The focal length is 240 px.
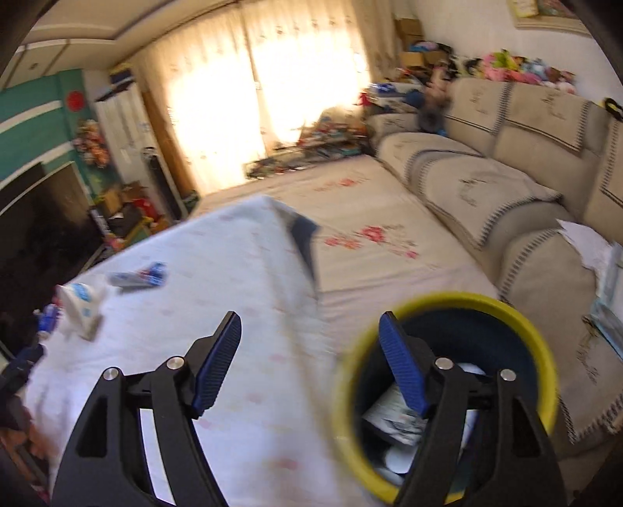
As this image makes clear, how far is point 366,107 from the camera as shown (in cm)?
193.4

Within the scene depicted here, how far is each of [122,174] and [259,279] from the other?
2658 millimetres

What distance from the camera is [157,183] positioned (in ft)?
6.499

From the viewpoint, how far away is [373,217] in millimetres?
1270

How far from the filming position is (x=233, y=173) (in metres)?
2.614

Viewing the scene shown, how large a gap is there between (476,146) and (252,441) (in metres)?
1.817

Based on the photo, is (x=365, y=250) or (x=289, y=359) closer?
(x=289, y=359)

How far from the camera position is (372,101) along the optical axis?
1875 millimetres

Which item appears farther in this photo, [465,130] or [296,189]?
[296,189]

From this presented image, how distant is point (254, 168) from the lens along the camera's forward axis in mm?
2420

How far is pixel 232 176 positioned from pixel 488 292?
271.4 cm

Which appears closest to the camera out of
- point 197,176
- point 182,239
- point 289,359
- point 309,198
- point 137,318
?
point 289,359

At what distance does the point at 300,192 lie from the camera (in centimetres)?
178.5

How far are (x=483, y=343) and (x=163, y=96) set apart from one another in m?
3.190

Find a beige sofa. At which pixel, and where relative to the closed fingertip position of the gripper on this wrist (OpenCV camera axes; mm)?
[505,186], offset (785, -310, 559)

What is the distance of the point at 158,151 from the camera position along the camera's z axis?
1.951 m

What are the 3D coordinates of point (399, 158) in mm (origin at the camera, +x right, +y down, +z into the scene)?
(586, -624, 1392)

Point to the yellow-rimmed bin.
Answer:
(542, 342)

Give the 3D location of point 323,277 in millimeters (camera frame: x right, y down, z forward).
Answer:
(60, 94, 994)
